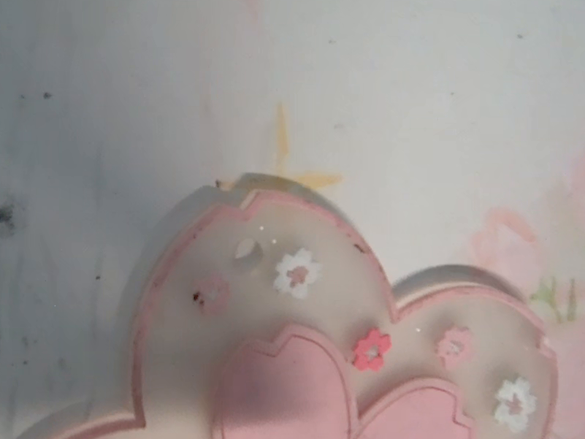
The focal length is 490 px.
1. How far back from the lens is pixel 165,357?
roughly 0.100 m
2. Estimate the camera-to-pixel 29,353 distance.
roughly 0.086 m
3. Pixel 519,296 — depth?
roughly 0.151 m
